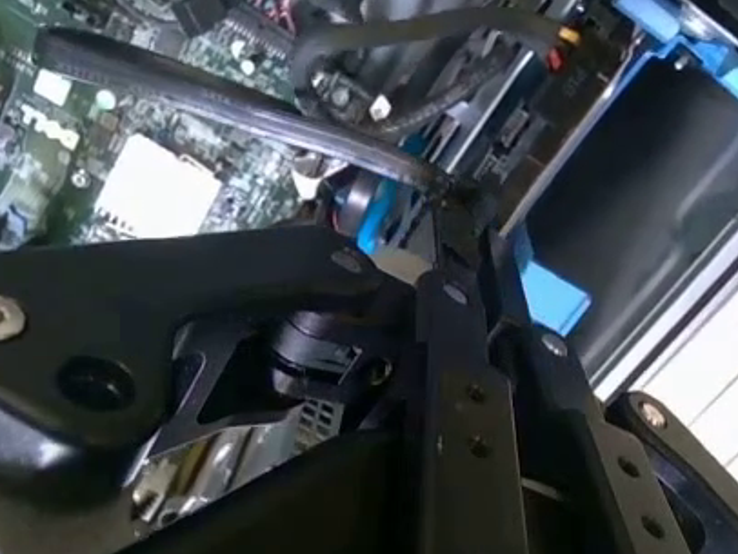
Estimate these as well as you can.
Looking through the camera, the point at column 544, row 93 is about 0.176 metres away.
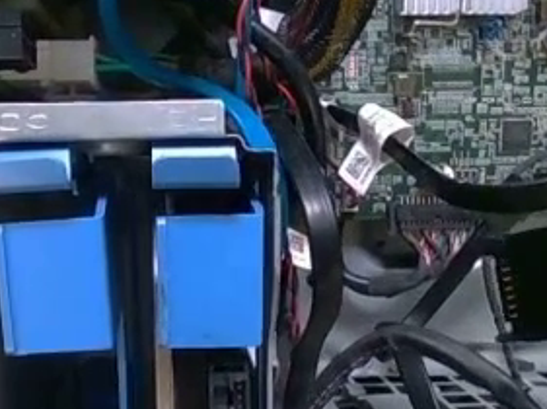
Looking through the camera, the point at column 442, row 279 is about 0.289 metres away.
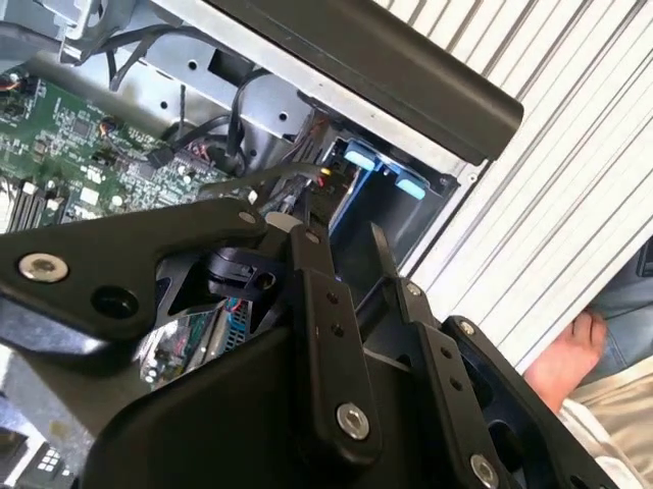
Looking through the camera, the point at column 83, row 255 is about 0.070 metres away.
